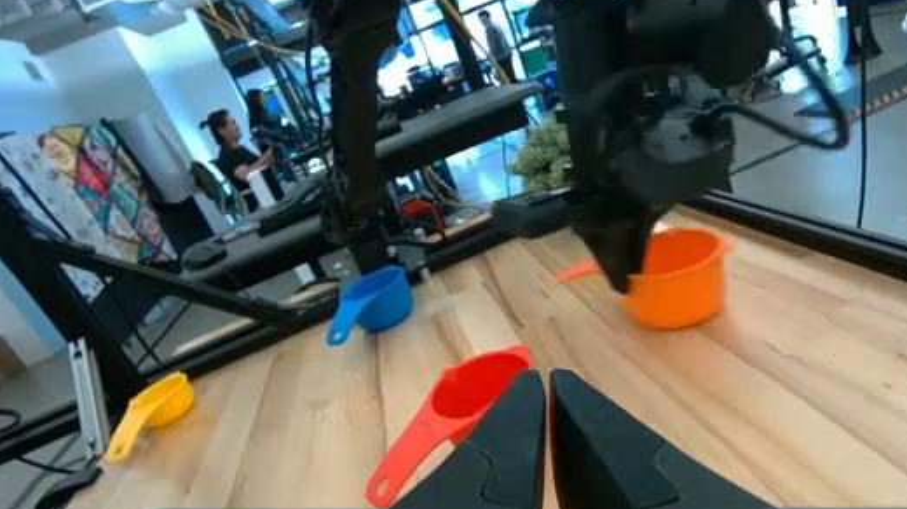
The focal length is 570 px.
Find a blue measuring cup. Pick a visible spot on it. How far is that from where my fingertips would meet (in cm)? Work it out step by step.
Where the fingertips would meet: at (550, 389), depth ≈ 10.9 cm
Blue measuring cup: at (374, 300), depth ≈ 62.6 cm
Ahead = object depth - fingertip depth = 62.6 - 10.9 = 51.7 cm
Right of the fingertips ≈ -14.5 cm
Down from the fingertips ≈ -1.0 cm
Total distance = √(ahead² + right² + down²) = √(51.7² + (-14.5)² + (-1.0)²) = 53.7 cm
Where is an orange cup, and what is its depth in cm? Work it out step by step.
Location: (677, 288)
Edges: (634, 274), (723, 283)
Size in the image = √((723 - 634)² + (283 - 274)²) = 89 px
Real size ≈ 6.8 cm
Distance from the camera = focal length × real size / size in the image = 570 × 6.8 / 89 = 43.6 cm
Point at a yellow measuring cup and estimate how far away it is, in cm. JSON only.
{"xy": [164, 401], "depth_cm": 63.4}
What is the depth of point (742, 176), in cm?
309.0
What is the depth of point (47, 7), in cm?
421.0
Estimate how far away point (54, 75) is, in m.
4.500
